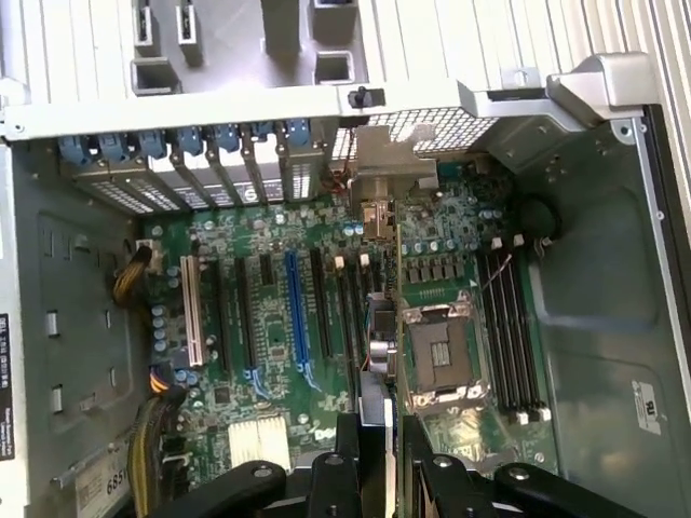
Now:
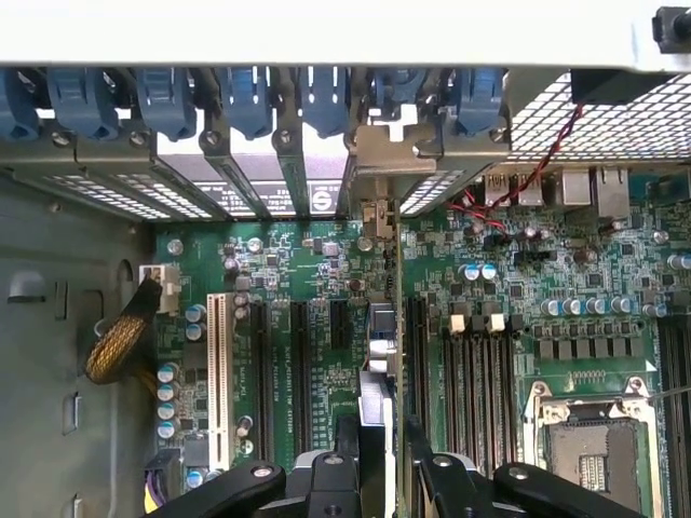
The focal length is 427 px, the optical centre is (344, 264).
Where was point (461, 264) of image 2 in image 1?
[344, 227]
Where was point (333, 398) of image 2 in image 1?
[267, 319]
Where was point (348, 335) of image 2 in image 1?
[273, 277]
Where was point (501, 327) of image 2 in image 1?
[367, 263]
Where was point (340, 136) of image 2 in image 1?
[238, 151]
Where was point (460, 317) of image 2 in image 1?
[340, 258]
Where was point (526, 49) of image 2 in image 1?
[295, 112]
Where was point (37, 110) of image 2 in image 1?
[90, 150]
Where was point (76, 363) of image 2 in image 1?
[106, 292]
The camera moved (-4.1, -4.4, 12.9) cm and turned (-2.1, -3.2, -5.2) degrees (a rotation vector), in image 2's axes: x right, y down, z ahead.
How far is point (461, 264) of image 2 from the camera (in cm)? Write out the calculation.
Match in image 1: (344, 227)
Lens distortion: small
Without the rotation = (344, 227) rotated by (2.1, 3.2, 5.2) degrees = (372, 212)
Shift in x = 372 - 461 = -89 px
Pixels from centre = 372 - 344 = 28 px
Depth = (focal length * move right - pixels from centre * move ahead) / shift = (427 * (-4.1) - 28 * 12.9) / (-89) = (-1750.7 - 361.2) / (-89) = -2111.9 / (-89) = 23.7 cm
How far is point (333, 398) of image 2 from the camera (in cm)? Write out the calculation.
Match in image 1: (267, 319)
Lens distortion: small
Without the rotation = (267, 319) rotated by (2.1, 3.2, 5.2) degrees = (288, 297)
Shift in y = 297 - 398 = -101 px
Pixels from centre = 297 - 264 = 33 px
Depth = (focal length * move down - pixels from centre * move ahead) / shift = (427 * (-4.4) - 33 * 12.9) / (-101) = (-1878.8 - 425.7) / (-101) = -2304.5 / (-101) = 22.8 cm
